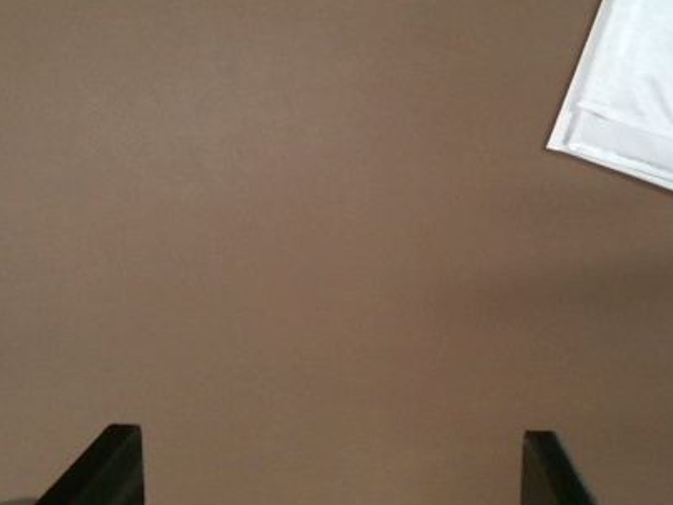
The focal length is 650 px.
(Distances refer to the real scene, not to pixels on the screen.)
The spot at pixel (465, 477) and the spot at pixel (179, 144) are 41.8 cm apart.
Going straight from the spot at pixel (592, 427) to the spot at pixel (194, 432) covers 38.3 cm.
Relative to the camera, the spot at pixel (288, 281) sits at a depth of 61.8 cm.
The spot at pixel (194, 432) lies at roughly 65.5 cm from the camera.
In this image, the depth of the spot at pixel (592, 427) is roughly 60.7 cm.
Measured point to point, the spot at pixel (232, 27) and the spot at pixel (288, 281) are 24.0 cm apart.
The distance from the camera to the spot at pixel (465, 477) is 62.9 cm.
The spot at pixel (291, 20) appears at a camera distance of 57.8 cm.
